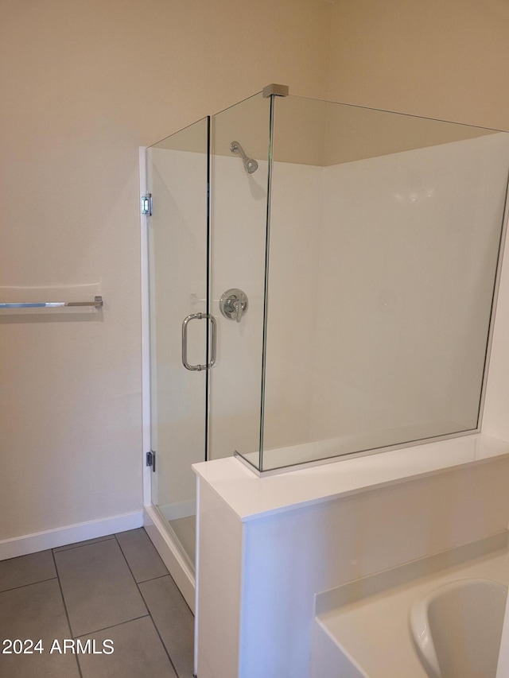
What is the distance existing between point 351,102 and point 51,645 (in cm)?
259

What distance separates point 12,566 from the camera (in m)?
2.18

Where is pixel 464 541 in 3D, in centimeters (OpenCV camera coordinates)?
(69, 67, 165)

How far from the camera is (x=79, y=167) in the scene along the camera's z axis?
2102 mm

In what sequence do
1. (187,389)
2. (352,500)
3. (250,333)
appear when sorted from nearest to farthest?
(352,500) → (250,333) → (187,389)

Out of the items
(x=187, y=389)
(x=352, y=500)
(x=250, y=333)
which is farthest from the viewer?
(x=187, y=389)

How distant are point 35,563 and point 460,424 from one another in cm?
187

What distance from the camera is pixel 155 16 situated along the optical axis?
2125 millimetres

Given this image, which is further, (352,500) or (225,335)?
(225,335)

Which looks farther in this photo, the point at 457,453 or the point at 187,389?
the point at 187,389

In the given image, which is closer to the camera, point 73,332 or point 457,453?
point 457,453

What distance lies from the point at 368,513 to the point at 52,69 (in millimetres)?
1996

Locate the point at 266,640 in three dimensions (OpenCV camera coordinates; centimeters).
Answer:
(3, 80, 133)

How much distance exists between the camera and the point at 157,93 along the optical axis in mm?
2191

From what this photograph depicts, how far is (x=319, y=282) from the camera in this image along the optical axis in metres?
2.27

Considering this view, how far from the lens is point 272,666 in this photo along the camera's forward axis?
4.46 ft

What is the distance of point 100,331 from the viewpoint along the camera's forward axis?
7.42 feet

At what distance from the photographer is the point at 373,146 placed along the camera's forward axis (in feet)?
6.45

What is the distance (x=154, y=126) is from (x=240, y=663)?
204cm

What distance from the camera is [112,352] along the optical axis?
7.56ft

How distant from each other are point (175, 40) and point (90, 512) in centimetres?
218

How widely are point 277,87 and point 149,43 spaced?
1114 millimetres

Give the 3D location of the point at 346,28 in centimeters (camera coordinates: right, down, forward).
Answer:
(44, -149, 241)
